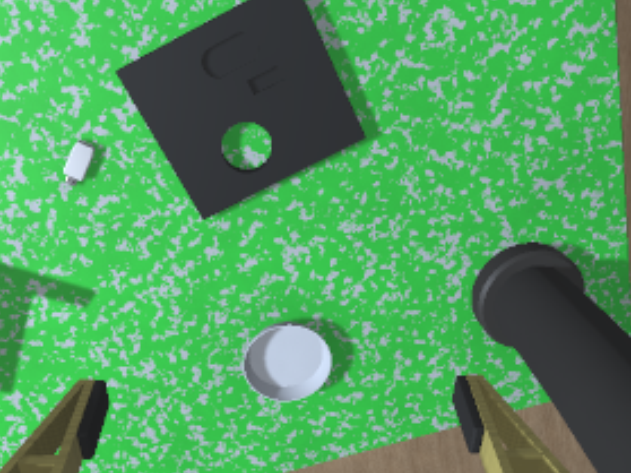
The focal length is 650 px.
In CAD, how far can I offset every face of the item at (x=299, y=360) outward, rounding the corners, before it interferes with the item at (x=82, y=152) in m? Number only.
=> 0.180
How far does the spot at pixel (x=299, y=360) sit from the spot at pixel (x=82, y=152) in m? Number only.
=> 0.242
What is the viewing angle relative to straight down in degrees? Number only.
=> 22
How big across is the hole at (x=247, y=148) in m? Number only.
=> 0.037
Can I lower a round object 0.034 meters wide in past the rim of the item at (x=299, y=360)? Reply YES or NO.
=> YES
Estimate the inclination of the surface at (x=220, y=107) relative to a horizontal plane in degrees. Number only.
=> 0
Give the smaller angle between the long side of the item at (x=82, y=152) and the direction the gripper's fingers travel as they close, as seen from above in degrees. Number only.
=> 62
